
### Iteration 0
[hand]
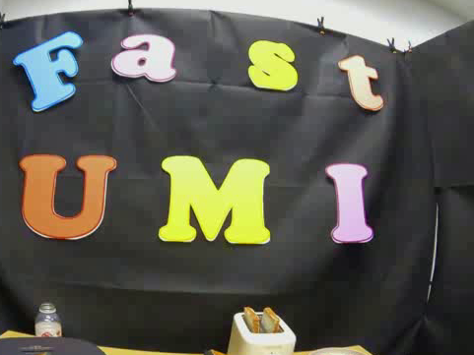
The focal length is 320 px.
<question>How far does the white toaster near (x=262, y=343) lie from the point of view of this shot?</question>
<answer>around 0.525 m</answer>
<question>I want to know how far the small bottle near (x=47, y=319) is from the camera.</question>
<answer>around 0.484 m</answer>
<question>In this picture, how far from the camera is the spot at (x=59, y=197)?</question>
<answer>around 0.783 m</answer>

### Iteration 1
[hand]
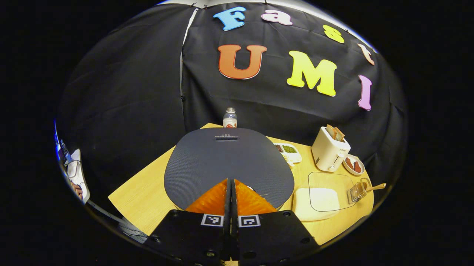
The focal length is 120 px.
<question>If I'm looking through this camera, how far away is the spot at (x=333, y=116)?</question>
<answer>around 0.547 m</answer>

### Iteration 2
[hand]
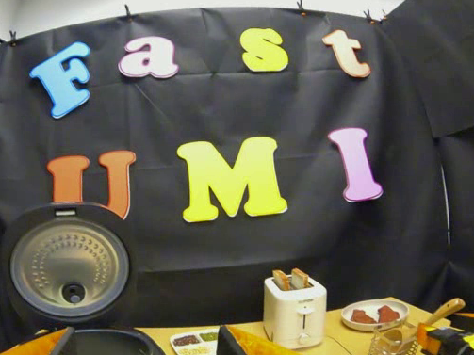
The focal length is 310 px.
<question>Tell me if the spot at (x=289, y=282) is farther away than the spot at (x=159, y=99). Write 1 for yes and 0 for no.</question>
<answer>0</answer>
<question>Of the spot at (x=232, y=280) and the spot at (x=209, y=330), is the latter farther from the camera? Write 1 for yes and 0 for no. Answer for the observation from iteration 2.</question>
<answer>0</answer>

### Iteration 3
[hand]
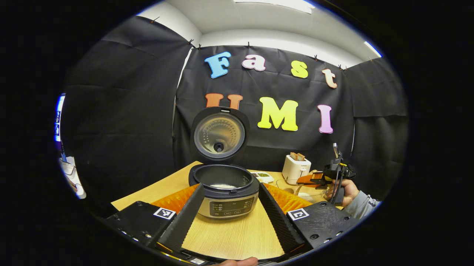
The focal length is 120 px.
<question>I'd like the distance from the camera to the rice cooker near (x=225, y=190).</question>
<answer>around 0.261 m</answer>
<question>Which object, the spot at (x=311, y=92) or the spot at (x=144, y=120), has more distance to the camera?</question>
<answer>the spot at (x=311, y=92)</answer>
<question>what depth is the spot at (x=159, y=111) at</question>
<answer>around 0.730 m</answer>
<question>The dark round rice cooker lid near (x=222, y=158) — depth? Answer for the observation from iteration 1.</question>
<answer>around 0.188 m</answer>

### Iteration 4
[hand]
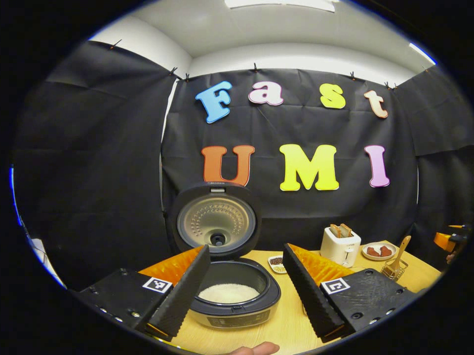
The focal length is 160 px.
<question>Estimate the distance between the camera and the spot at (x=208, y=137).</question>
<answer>around 0.877 m</answer>

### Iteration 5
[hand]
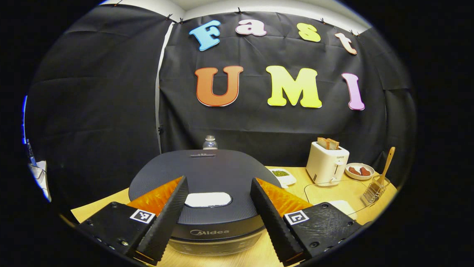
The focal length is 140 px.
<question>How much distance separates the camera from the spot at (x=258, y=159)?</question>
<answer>around 0.716 m</answer>
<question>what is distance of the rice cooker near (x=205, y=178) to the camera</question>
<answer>around 0.171 m</answer>
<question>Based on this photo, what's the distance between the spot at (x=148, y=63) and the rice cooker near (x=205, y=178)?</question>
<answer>around 0.891 m</answer>
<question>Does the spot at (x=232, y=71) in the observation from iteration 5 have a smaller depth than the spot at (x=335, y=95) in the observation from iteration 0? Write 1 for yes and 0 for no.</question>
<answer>1</answer>
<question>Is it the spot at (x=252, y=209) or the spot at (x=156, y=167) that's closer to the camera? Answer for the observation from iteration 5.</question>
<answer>the spot at (x=252, y=209)</answer>
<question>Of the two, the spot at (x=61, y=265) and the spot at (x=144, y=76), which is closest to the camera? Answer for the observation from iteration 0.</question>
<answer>the spot at (x=61, y=265)</answer>
